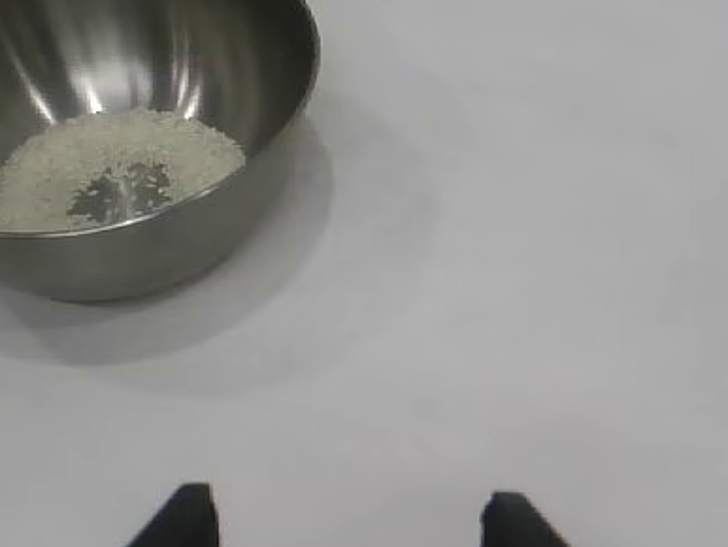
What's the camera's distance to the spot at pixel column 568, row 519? ~0.277 m
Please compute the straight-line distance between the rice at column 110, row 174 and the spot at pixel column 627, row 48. ~0.225 m
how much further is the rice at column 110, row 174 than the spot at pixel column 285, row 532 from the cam ~0.092 m
